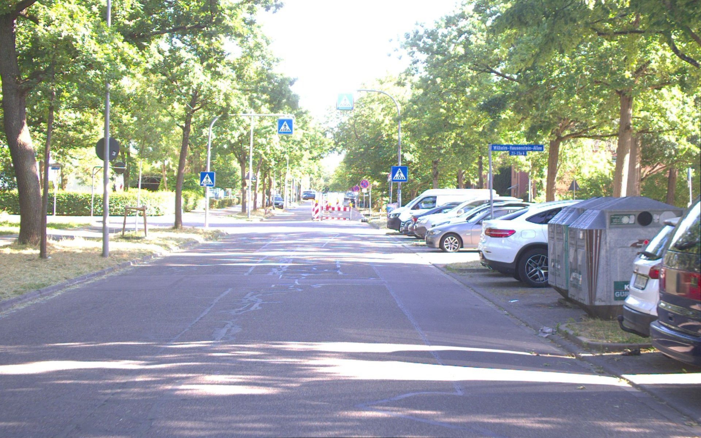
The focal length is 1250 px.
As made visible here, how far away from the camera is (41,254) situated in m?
29.2

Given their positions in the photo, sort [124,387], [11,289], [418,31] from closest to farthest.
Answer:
1. [124,387]
2. [11,289]
3. [418,31]

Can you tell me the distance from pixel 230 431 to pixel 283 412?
0.90 metres

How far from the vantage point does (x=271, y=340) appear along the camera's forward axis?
1360cm

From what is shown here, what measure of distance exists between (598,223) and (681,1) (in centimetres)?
309

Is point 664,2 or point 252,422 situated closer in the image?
point 252,422

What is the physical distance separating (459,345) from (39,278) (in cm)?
1091

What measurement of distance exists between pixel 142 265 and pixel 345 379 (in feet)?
63.8

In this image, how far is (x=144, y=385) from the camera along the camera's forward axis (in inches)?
410

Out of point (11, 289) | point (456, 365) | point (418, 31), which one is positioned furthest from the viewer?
point (418, 31)

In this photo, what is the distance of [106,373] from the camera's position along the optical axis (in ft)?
36.5

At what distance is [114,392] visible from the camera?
10.2 metres

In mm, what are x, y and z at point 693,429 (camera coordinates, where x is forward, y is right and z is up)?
(8832, 2438, -1505)

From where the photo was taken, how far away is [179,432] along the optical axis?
27.0 ft

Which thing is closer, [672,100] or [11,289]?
[11,289]

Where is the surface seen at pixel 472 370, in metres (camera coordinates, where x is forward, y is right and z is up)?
(11.46, 1.14, -1.42)

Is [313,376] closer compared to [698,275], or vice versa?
[698,275]

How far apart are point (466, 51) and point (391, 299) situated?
104 feet

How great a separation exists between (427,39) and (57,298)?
110ft

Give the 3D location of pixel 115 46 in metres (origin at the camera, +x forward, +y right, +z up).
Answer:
(27.64, -5.14, 3.69)

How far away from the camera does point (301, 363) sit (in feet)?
39.0

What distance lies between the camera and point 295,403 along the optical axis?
9.35m

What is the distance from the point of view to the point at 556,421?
8880 mm
